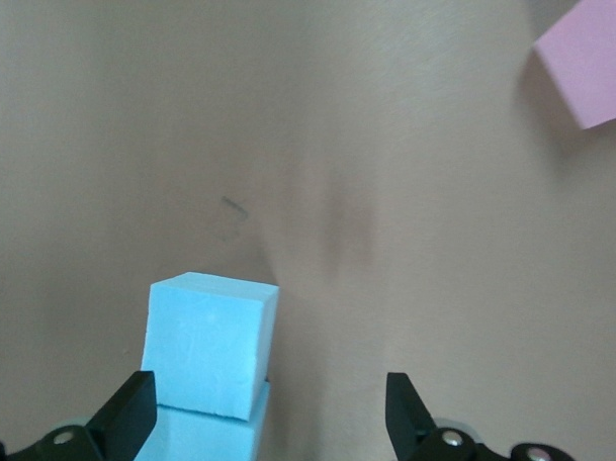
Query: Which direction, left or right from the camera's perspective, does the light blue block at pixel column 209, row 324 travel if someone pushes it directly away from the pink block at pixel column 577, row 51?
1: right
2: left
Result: 2: left
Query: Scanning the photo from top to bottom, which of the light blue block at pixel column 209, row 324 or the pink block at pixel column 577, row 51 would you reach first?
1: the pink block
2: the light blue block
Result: 1: the pink block
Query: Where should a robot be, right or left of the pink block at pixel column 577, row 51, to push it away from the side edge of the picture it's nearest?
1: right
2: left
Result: 1: right
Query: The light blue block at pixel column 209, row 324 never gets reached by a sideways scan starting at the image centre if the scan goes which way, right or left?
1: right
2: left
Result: 1: right
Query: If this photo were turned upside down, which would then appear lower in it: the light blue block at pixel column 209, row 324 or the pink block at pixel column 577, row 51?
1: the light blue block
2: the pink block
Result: 2: the pink block
